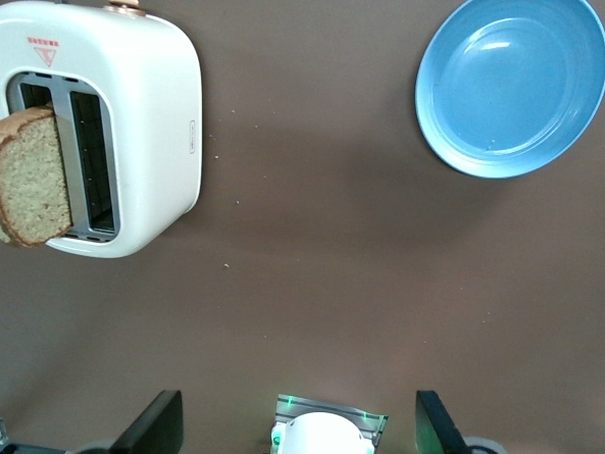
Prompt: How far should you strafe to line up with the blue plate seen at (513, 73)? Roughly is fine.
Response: 0.22 m right or so.

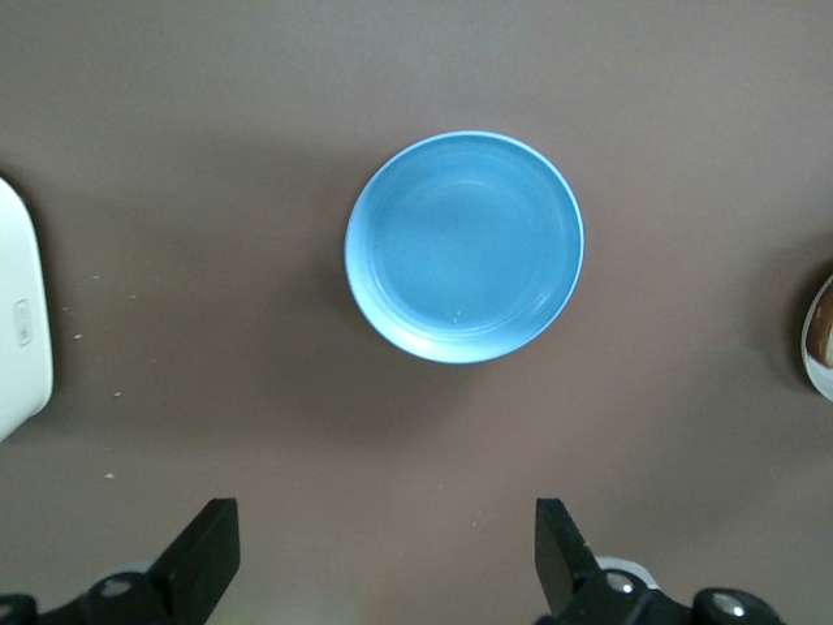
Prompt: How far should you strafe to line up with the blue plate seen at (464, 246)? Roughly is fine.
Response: 0.05 m right or so.

